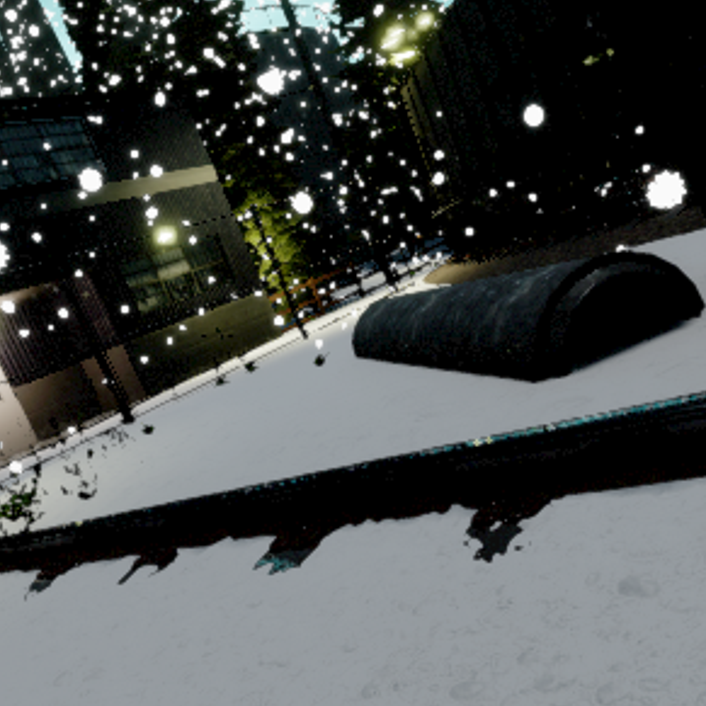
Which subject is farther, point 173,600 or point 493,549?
point 173,600

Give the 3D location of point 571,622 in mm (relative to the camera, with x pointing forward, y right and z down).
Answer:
(1481, 437, 542)

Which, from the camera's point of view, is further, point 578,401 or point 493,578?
point 578,401

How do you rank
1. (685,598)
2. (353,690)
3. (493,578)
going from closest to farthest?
(685,598)
(353,690)
(493,578)

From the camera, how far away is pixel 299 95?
42.2m

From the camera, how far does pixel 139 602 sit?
2752 mm

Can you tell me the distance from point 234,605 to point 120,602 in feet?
2.46

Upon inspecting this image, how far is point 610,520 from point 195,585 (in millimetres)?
1504

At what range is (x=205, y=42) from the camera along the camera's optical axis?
29011mm

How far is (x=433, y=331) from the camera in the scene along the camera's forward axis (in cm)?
617

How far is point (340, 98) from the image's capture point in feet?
147

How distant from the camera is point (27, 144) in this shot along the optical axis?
66.0ft

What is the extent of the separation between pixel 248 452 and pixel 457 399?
1.87 metres

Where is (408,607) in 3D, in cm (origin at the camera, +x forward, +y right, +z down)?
(187, 14, 65)

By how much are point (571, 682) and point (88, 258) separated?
2052cm

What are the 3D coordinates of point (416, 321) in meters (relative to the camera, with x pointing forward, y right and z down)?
(6.80, 0.55, -0.22)

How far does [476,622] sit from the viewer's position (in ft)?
5.43

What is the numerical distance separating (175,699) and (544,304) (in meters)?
3.02

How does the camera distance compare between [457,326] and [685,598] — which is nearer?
[685,598]

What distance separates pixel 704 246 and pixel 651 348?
3.46 m

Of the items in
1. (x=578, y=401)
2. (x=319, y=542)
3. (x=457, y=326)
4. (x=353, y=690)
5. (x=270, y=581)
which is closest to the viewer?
(x=353, y=690)

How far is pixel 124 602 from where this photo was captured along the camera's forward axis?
2.82m

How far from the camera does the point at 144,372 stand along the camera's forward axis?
20.7m
